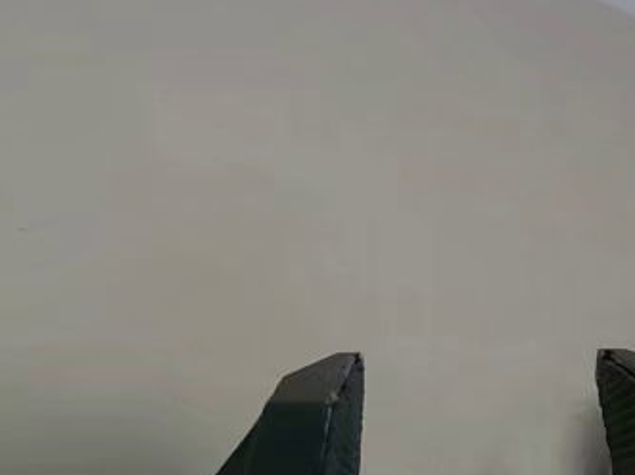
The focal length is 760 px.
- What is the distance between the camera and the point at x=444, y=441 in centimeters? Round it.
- 21 cm.
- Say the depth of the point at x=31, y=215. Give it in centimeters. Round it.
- 21 cm.
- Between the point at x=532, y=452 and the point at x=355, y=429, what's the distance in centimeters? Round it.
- 14 cm.
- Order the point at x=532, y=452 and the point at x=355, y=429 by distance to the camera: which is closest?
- The point at x=355, y=429.
